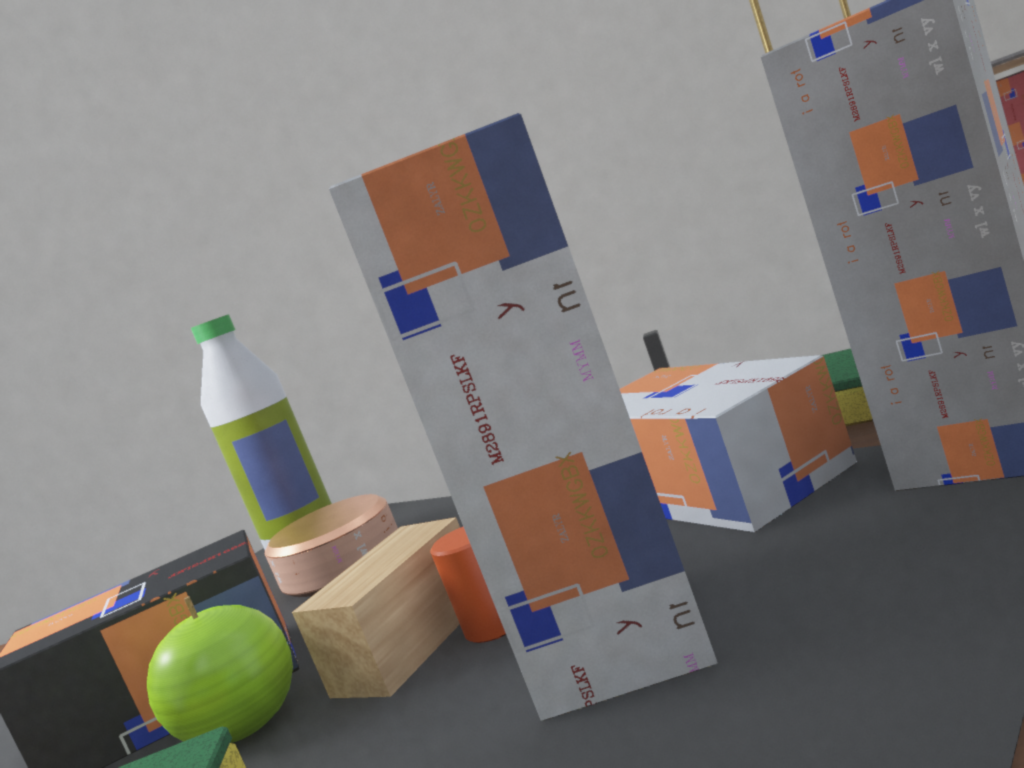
What is the distance between the camera and the box at [739, 438] in millimetres? Roughly is fine. Digits only.
399
Next: the can at [327, 543] or the spot at pixel [816, 391], which is closer to the camera?
spot at pixel [816, 391]
From the camera's point of view, which is nearer: the spot at pixel [499, 330] or the bottle at [256, 432]?
spot at pixel [499, 330]
More than 1000 millimeters between the camera and the spot at pixel [423, 579]?
No
Find the depth of the spot at pixel [367, 538]. (Unit: millimetres) Roughly is fine. Digits only.
551
What depth would a depth sensor at the camera report for the spot at pixel [407, 566] in millimetres? Roughly is fine. Digits only.
404
Is the spot at pixel [299, 593] further back in the scene than the spot at pixel [494, 44]?
No
